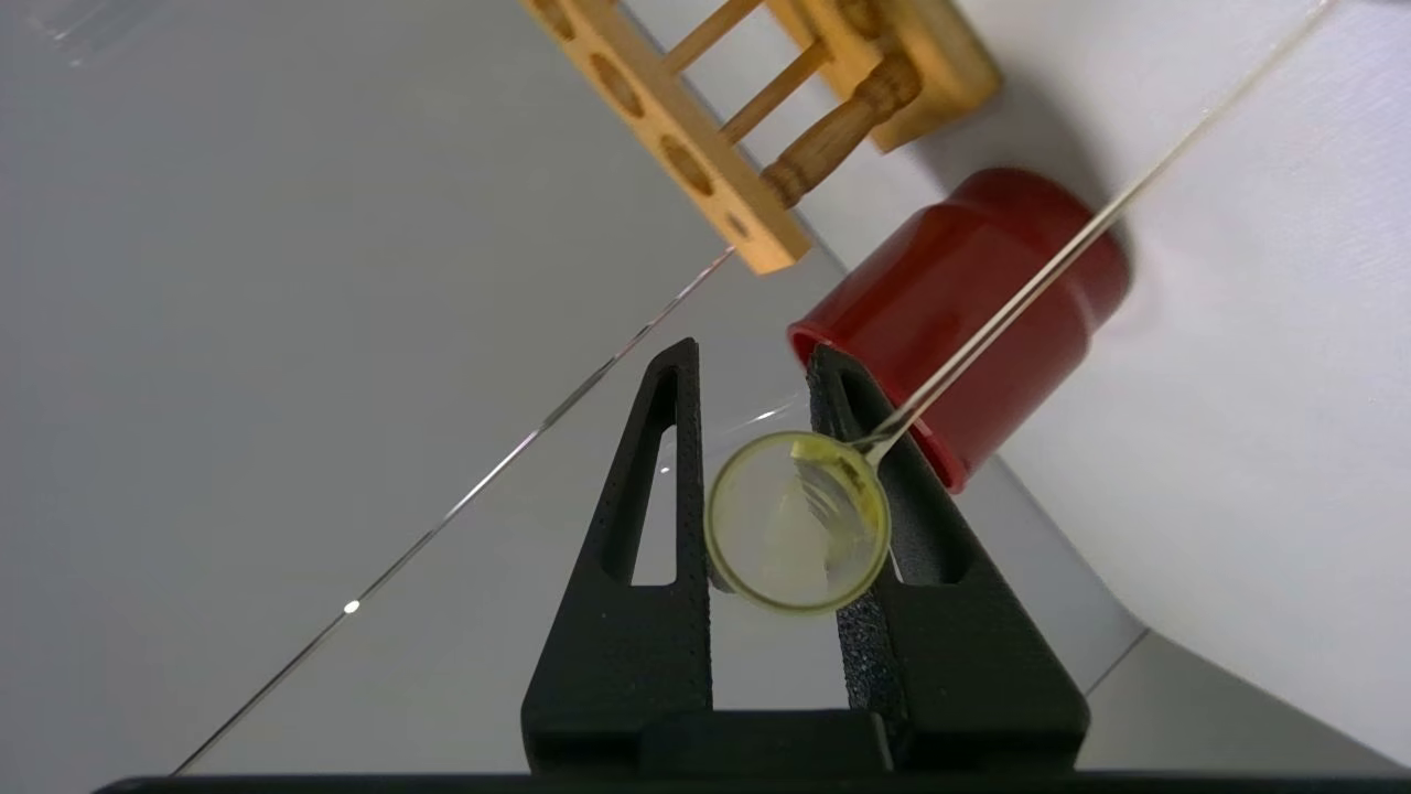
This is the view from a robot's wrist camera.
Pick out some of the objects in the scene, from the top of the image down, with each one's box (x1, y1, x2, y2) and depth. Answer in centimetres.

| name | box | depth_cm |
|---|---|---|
| wooden test tube rack | [521, 0, 1001, 275] | 22.0 |
| red jar | [788, 169, 1130, 493] | 22.2 |

